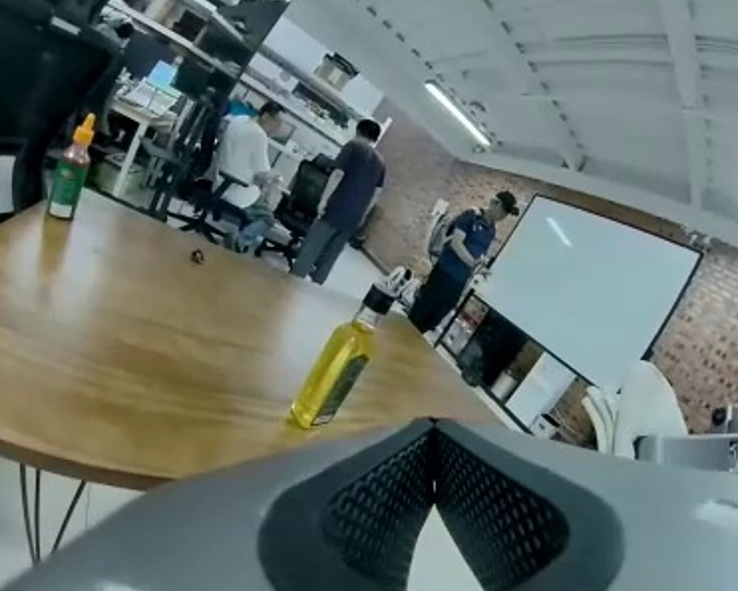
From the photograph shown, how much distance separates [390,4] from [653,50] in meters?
2.58

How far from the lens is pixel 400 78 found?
352.4 cm

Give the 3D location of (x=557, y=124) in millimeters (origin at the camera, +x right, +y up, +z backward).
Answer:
(1969, 1857, -2508)

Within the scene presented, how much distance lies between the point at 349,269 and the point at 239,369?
157.90 inches

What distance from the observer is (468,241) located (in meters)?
2.22

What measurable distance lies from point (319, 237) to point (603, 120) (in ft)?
9.43

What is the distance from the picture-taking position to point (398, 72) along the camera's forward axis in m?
3.45

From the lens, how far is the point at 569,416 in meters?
2.31

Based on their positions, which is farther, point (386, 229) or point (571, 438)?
point (386, 229)

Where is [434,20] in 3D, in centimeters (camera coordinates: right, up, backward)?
(52.4, 274.0, -226.7)

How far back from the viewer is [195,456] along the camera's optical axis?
0.26 m

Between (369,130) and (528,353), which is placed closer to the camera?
(369,130)

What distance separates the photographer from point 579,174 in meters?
2.90

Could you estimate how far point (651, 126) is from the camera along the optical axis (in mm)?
1636

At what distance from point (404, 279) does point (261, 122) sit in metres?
2.85

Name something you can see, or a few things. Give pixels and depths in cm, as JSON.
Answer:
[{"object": "bottle", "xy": [333, 365], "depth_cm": 35.4}]

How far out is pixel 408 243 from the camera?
5015 mm
